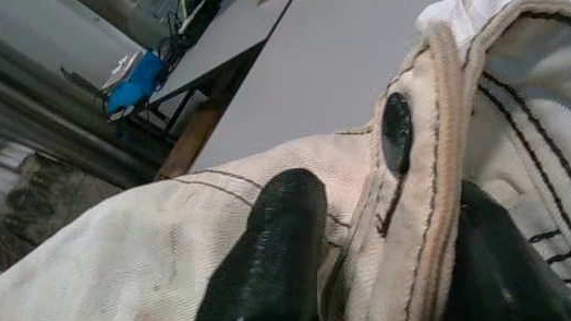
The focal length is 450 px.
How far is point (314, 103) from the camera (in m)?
0.40
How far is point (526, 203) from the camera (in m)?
0.09
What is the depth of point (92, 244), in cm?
11.7
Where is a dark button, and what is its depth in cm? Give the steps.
Location: (396, 116)
Edge pixels: (397, 93), (397, 175)
Span in the image = 175 - 93 = 82 px
Real span ≈ 1.4 cm
Distance from the camera = focal length · real span / span in the image = 450 · 1.4 / 82 = 7.7 cm
